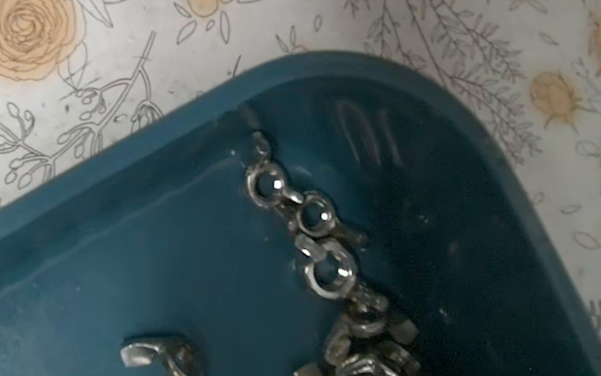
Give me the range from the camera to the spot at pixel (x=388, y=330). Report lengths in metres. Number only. 0.182
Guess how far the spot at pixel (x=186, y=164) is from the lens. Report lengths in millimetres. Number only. 155
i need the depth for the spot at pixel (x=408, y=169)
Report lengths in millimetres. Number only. 150
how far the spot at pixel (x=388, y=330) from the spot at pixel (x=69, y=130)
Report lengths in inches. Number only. 5.1
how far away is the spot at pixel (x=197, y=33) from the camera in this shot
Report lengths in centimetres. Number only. 17.0
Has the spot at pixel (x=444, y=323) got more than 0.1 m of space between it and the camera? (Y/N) Y
